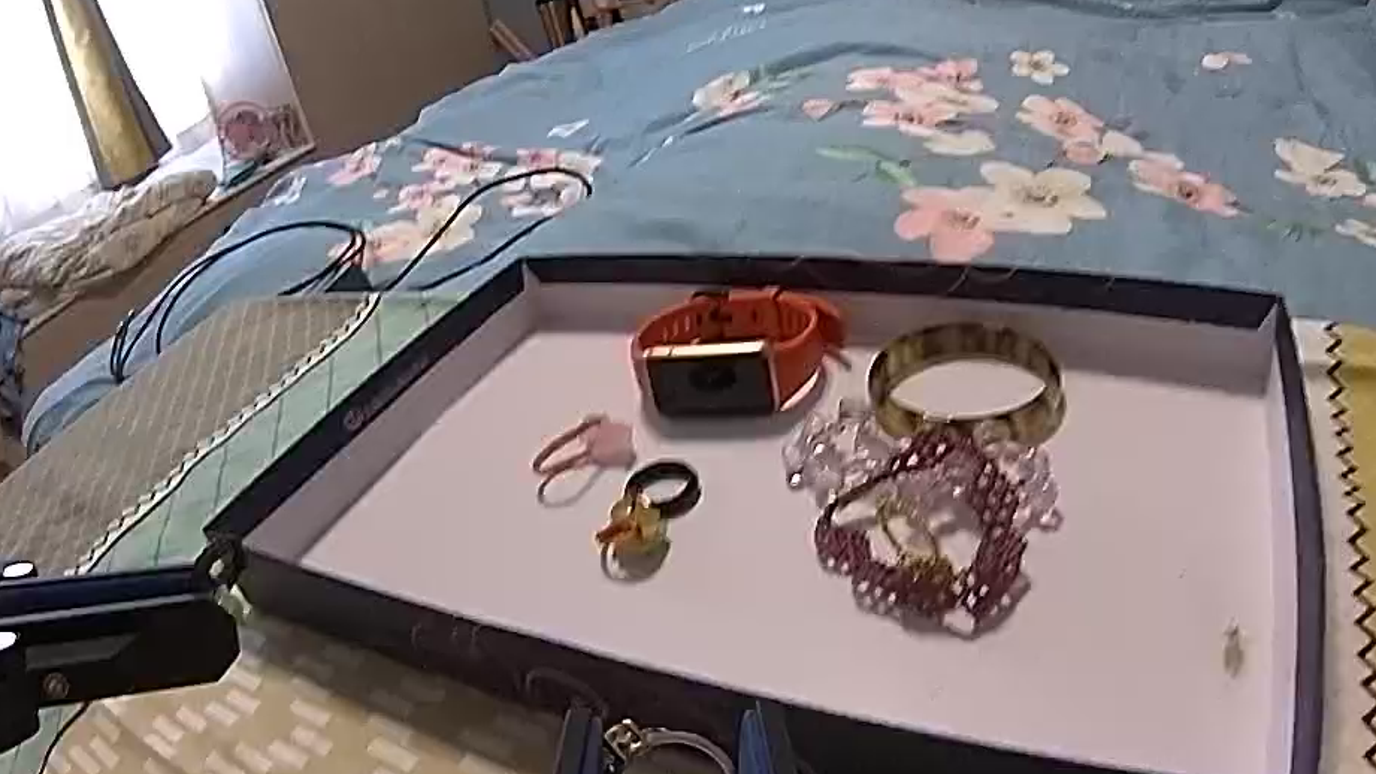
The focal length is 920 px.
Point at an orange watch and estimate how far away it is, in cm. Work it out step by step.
Pixel: (731, 351)
Edges: (634, 352), (834, 352)
Size in the image = 834 − 634 = 200 px
Physical size ≈ 6.6 cm
Distance = focal length × physical size ÷ size in the image = 920 × 6.6 ÷ 200 = 30.4 cm
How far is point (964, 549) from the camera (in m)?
0.23
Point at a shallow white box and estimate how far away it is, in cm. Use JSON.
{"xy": [1137, 716], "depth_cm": 17.7}
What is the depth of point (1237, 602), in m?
0.19
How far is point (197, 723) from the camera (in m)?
0.24
